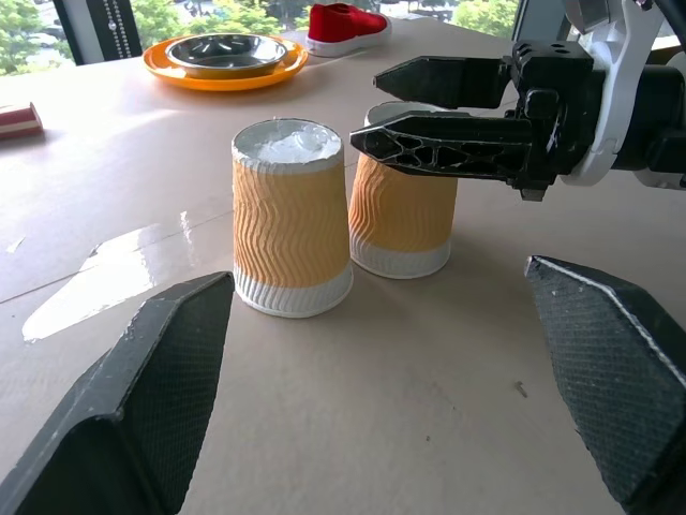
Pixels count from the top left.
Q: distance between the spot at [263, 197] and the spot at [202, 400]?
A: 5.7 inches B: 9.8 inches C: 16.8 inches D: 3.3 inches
A: 5.7 inches
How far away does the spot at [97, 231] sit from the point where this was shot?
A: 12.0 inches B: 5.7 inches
A: 12.0 inches
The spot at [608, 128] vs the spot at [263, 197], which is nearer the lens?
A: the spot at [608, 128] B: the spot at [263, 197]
A: the spot at [608, 128]
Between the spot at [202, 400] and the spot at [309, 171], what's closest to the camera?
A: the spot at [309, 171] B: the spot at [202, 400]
B: the spot at [202, 400]
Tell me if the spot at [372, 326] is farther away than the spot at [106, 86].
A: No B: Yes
A: No
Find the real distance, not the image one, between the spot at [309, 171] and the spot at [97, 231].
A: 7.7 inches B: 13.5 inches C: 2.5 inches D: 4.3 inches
A: 7.7 inches
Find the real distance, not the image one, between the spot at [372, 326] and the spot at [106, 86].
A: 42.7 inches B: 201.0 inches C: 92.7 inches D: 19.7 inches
D: 19.7 inches
